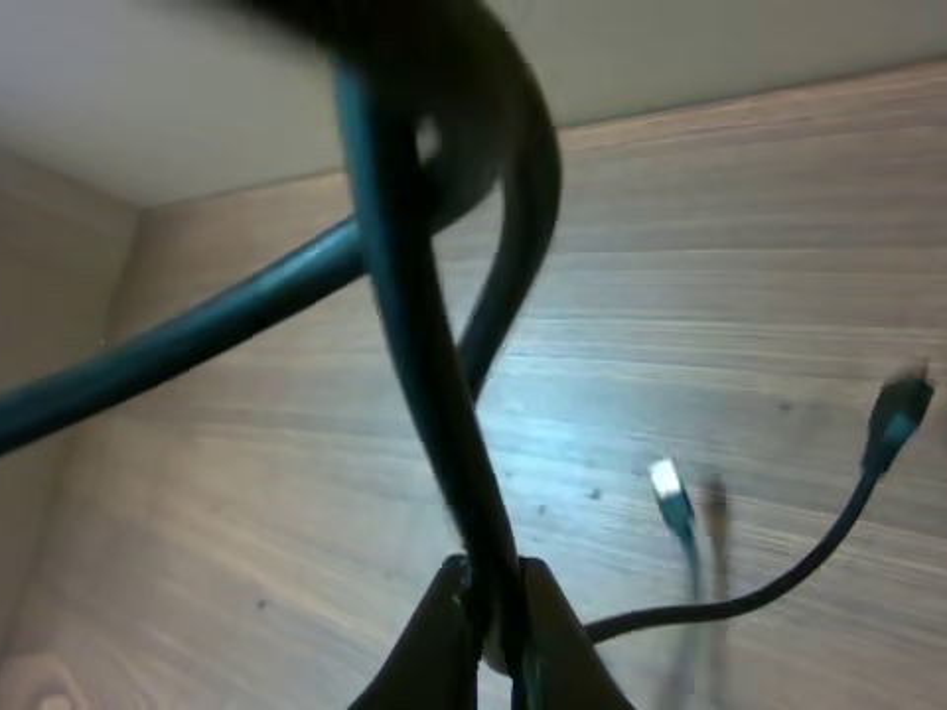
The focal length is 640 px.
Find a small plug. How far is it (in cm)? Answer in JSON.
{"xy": [906, 393], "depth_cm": 28.9}
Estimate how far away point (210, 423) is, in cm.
63.5
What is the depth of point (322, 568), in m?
0.488
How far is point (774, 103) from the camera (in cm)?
36.5
